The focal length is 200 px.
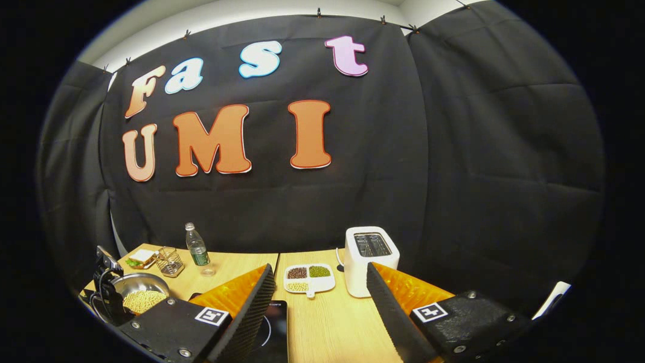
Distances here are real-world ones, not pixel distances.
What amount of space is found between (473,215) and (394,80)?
0.74m

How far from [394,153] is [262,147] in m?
0.54

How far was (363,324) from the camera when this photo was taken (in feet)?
1.03

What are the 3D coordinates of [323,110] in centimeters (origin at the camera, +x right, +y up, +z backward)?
(0.5, 31.5, -70.7)

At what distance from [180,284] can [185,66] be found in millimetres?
1053

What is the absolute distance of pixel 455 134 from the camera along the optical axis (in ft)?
2.10

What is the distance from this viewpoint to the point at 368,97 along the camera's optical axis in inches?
28.49

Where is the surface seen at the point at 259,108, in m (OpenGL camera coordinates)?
(-0.240, 0.322, -0.671)

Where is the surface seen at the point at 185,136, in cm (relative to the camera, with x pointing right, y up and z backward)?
(-56.9, 21.5, -63.3)

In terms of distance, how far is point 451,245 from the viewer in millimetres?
653

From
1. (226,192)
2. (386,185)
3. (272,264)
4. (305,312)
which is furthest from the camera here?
(386,185)

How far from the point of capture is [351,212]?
77.9cm

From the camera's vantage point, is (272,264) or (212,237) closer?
(272,264)

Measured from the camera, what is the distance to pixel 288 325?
320 millimetres

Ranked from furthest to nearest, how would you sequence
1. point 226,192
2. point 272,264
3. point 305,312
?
point 226,192 > point 272,264 > point 305,312

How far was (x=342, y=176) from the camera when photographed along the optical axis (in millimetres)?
752

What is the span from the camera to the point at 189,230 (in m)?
0.47

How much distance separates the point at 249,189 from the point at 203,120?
38.0cm

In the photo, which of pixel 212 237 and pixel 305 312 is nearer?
pixel 305 312

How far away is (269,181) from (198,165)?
0.32 meters

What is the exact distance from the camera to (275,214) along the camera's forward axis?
0.74 m

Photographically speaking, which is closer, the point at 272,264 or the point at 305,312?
the point at 305,312

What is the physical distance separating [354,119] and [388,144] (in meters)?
0.18
